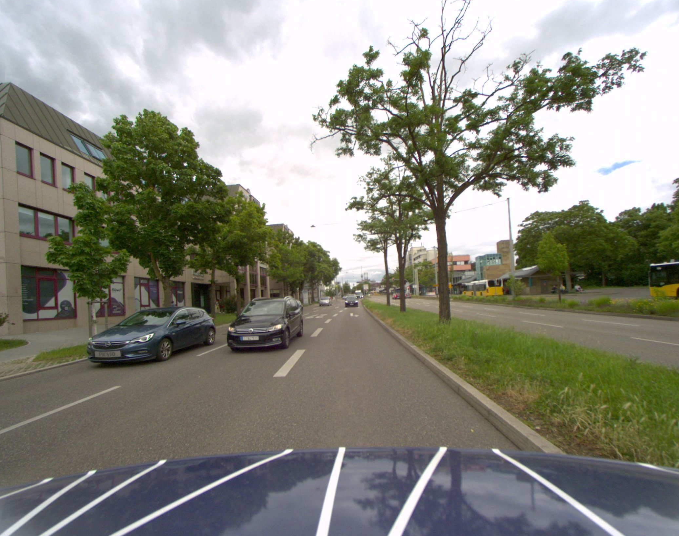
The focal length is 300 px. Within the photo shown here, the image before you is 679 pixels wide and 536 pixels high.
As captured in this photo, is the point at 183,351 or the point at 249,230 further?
the point at 249,230

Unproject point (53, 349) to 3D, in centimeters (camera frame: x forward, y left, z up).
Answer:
(1194, 1157, -330)

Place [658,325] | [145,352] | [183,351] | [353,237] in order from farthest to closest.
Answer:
[353,237], [658,325], [183,351], [145,352]

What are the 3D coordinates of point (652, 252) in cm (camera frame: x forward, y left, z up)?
(5101, -5357, 255)

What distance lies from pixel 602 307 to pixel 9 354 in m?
29.2

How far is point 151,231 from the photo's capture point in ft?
49.1

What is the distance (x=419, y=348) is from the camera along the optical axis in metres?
8.15

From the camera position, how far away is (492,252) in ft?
215

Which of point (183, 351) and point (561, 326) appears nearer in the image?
point (183, 351)

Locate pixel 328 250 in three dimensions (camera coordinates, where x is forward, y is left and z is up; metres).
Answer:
(73.12, 2.62, 4.04)

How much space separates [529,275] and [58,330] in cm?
5544

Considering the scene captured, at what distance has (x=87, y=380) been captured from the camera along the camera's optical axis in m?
6.67

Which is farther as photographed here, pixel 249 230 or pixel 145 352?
pixel 249 230

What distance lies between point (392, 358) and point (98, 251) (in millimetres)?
11318

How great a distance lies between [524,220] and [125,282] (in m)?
50.8

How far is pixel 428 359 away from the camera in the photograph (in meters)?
6.73

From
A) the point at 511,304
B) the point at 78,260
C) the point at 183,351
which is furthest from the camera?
the point at 511,304

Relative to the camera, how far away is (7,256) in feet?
50.6

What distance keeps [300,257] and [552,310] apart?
87.1 feet

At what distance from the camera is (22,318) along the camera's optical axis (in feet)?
50.9

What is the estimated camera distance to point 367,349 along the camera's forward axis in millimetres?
8974

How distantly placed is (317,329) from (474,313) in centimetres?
1248

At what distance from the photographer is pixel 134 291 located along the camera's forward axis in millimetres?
23375
